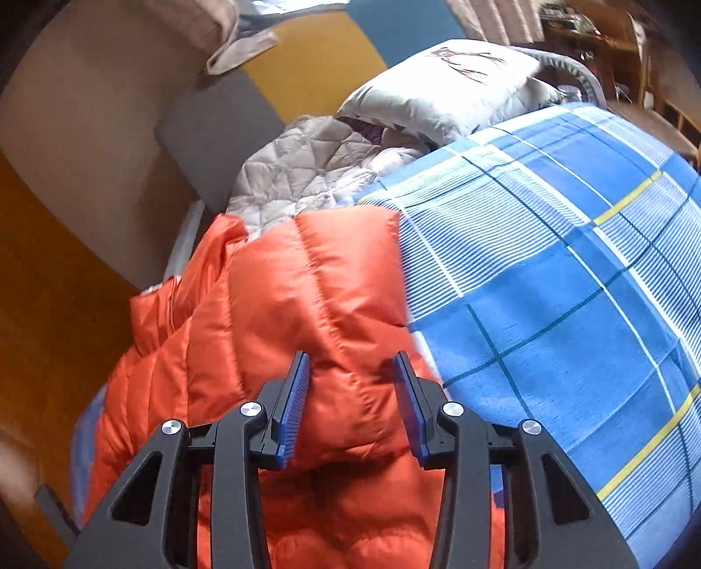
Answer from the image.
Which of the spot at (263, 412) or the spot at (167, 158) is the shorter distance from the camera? the spot at (263, 412)
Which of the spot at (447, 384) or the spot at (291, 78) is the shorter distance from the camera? the spot at (447, 384)
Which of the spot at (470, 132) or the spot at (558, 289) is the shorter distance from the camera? the spot at (558, 289)
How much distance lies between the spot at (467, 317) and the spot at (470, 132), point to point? approximately 40.4cm
